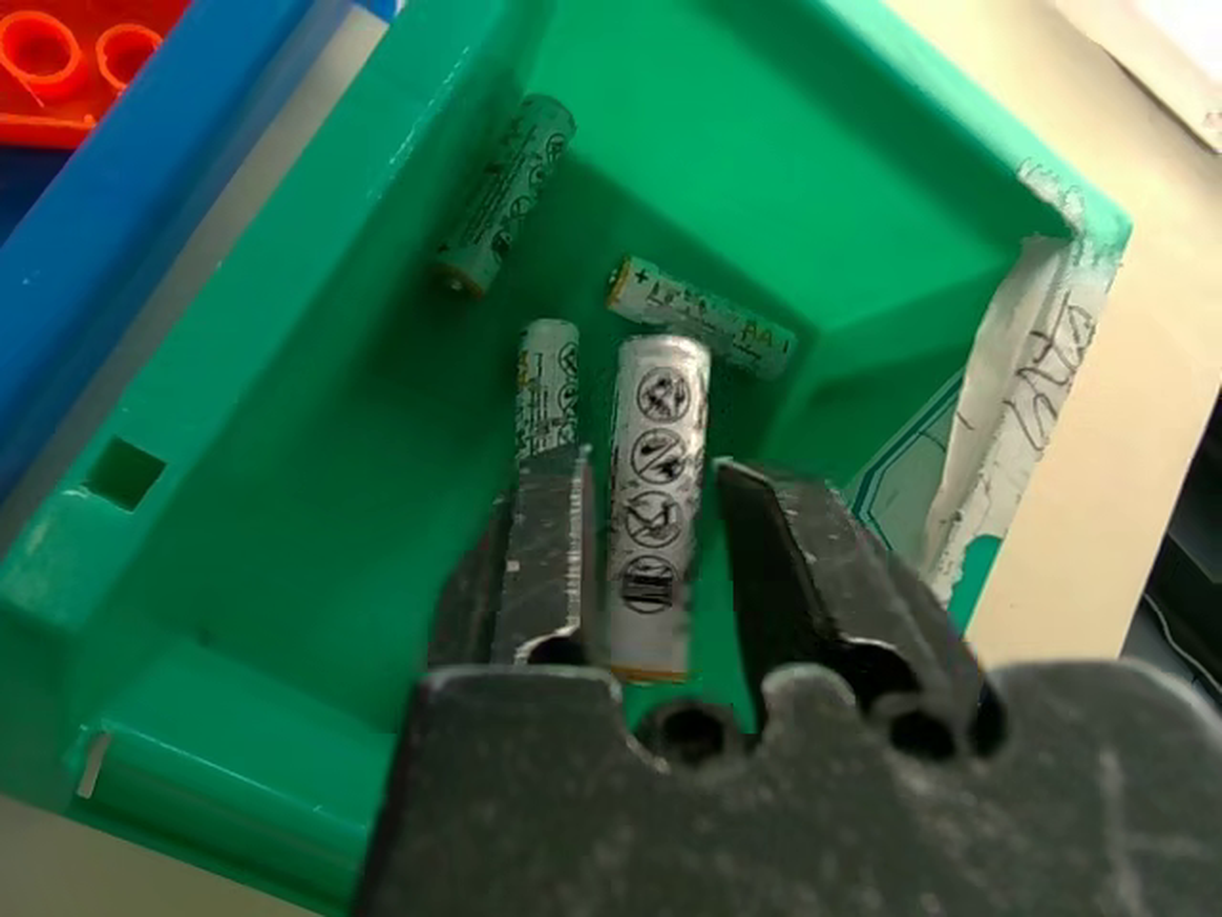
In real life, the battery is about 0.056 metres long.
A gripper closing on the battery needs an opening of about 0.015 metres.
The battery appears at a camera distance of 0.124 metres.
